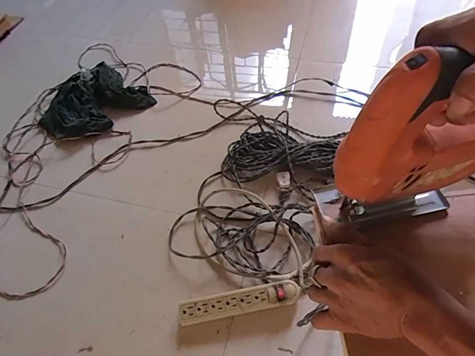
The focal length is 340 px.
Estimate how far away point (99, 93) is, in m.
1.027
